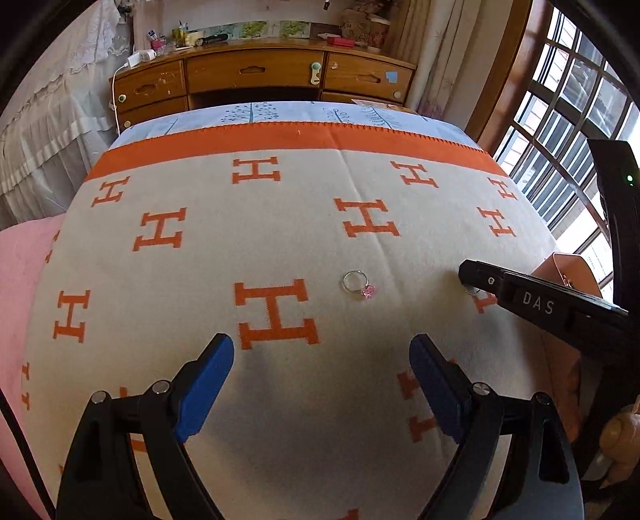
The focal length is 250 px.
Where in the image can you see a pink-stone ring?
(359,285)

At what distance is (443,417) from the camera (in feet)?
0.23

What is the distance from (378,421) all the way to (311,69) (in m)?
0.94

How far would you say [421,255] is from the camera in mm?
184

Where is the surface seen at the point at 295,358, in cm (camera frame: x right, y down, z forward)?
(-1.3, 4.9, 13.3)

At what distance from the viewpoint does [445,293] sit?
16.8 cm

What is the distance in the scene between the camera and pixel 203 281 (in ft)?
0.49

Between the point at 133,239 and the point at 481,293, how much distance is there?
0.958 ft

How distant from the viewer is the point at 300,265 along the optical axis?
0.17 metres

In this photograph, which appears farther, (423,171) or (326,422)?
(423,171)

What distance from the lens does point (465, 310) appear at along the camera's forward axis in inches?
6.37

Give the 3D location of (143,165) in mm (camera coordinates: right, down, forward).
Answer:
(-206, -125, 215)

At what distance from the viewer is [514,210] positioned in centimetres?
25.5

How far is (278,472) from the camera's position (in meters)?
0.10

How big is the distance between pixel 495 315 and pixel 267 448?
0.623 ft

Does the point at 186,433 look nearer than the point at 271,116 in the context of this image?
Yes

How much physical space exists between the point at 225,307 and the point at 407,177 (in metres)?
0.22

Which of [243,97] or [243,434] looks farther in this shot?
[243,97]
